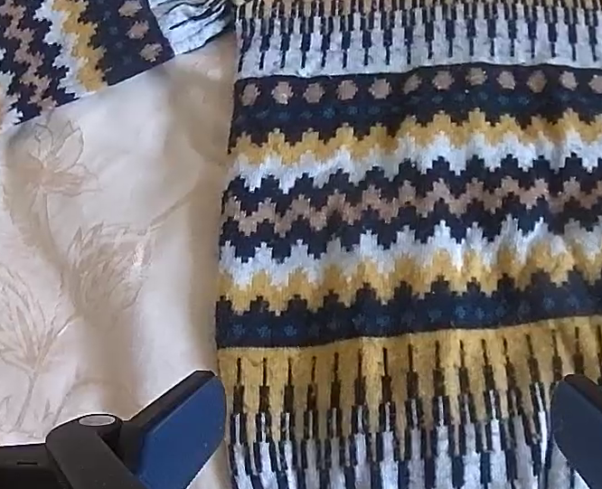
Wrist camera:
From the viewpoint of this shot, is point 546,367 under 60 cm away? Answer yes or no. Yes.
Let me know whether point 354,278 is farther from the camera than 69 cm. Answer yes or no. No.
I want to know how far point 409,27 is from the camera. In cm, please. Around 36.4 cm.
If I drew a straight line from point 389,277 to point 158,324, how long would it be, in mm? Around 112 mm.
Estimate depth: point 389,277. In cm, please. Around 30.8 cm.
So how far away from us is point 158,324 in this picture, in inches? Around 12.5 in.
